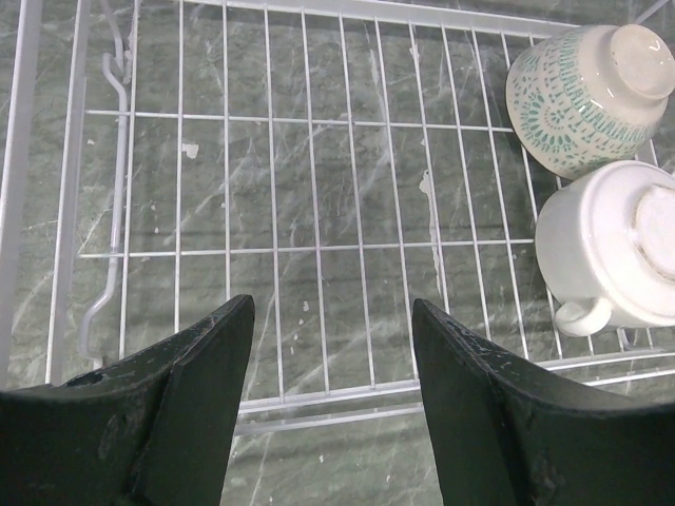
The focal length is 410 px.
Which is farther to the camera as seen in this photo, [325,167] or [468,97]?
[468,97]

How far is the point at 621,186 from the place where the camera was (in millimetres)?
249

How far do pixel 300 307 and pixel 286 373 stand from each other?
0.044 metres

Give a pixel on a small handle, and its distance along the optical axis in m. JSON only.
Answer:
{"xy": [582, 317], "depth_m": 0.242}

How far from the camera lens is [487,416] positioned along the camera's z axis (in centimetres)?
7.7

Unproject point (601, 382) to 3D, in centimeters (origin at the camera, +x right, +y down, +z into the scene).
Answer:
(20.2, 9.6, 31.1)

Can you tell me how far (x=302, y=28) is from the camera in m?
0.331

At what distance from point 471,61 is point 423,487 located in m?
0.346

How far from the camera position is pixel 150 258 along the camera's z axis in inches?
10.45

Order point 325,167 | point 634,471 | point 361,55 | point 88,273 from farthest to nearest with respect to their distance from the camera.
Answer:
point 361,55 > point 325,167 > point 88,273 > point 634,471

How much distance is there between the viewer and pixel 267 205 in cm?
29.2

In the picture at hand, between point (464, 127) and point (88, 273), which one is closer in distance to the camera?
point (88, 273)

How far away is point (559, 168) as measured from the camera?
29.4cm

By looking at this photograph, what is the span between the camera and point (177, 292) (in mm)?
264

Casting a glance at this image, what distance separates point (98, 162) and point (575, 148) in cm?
32.0

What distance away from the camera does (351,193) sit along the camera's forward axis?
0.309 m

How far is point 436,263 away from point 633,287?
4.87 inches

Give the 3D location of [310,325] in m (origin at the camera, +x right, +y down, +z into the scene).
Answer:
(-0.018, 0.047, 0.280)
